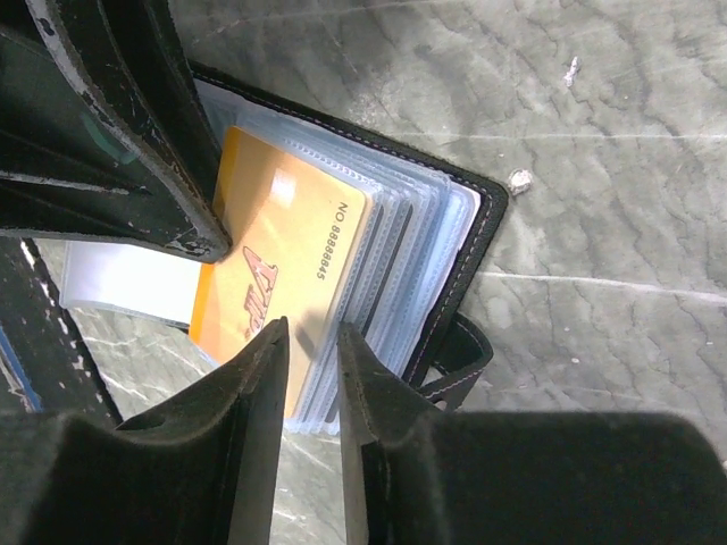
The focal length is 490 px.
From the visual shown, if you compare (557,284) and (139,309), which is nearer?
(557,284)

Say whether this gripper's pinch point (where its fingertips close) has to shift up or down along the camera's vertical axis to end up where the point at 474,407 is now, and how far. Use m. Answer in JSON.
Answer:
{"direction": "down", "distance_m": 0.027}

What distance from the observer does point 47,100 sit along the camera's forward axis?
4.11 inches

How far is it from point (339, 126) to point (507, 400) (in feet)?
0.334

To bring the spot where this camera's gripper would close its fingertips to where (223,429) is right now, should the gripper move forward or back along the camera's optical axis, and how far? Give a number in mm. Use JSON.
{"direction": "back", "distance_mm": 81}

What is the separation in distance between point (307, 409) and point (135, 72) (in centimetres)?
11.4

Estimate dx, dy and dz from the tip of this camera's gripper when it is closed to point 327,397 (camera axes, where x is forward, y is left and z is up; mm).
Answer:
(14, -4, -23)

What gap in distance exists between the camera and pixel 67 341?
0.250 meters

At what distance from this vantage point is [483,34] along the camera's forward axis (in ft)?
0.430

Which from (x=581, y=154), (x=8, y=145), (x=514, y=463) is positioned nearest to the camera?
(x=514, y=463)

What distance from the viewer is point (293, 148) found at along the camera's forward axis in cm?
14.0

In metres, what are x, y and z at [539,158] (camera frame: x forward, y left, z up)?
(0.136, -0.047, 0.031)

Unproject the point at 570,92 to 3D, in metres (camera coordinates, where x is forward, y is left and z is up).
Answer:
(0.128, -0.052, 0.046)

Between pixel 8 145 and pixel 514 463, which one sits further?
pixel 8 145

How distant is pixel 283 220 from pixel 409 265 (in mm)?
40

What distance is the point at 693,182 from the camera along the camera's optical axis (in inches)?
4.90

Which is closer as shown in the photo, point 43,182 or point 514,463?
point 514,463

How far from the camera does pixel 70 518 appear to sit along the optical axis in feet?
0.107

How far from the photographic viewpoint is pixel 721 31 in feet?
0.372

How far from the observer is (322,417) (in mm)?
166

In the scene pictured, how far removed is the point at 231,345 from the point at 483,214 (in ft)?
0.316

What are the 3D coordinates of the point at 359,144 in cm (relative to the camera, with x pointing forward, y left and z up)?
(14.8, 0.1, 3.8)

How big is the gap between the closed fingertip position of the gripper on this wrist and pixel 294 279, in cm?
1.7

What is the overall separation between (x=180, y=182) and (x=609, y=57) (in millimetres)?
112

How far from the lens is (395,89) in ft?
0.473

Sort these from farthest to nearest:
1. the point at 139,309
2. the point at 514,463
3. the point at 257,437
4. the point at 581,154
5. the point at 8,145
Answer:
the point at 139,309 → the point at 581,154 → the point at 8,145 → the point at 257,437 → the point at 514,463

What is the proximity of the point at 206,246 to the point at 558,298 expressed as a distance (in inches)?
4.21
